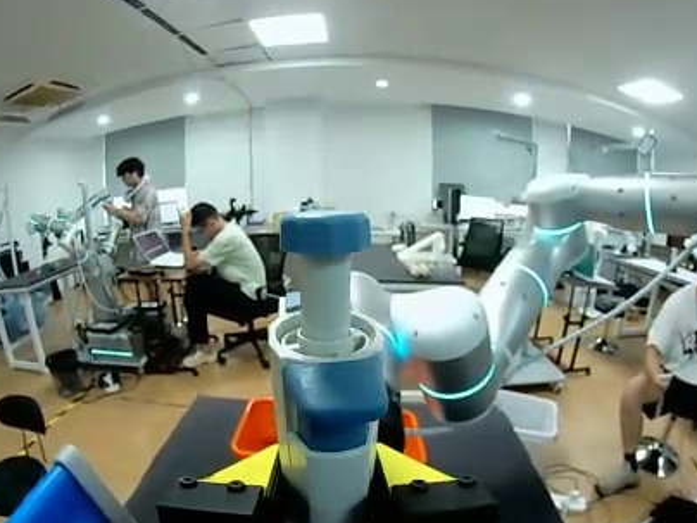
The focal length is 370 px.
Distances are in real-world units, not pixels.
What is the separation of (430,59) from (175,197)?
4.141 metres

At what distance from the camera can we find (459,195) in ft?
16.498

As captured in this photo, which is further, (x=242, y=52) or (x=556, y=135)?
(x=556, y=135)

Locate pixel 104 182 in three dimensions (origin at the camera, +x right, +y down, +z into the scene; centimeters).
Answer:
(-421.4, -154.7, 530.7)

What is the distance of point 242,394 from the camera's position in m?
2.092

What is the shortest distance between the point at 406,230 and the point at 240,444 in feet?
8.559

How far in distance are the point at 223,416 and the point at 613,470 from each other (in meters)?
1.856

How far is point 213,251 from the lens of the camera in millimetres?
2286

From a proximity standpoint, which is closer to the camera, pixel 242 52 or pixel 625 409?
pixel 625 409

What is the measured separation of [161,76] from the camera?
3.272 meters

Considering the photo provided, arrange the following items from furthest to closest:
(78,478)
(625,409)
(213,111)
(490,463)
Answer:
(213,111), (625,409), (490,463), (78,478)

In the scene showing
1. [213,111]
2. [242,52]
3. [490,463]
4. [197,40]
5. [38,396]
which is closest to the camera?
[490,463]

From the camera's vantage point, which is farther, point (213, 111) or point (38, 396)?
point (213, 111)

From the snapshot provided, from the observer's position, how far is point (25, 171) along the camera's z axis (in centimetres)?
346.5

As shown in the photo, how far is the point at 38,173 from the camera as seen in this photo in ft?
12.320

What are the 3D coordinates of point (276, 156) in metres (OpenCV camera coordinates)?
(-0.980, -1.502, 4.957)

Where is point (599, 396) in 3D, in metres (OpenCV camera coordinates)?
(1.760, 0.850, 1.972)

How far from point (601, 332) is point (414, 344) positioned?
12.724ft

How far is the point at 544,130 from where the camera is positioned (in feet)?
16.708

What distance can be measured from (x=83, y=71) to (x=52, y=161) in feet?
8.111

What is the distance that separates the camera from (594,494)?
1151 millimetres

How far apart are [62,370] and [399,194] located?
15.299 ft

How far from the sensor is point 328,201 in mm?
5244
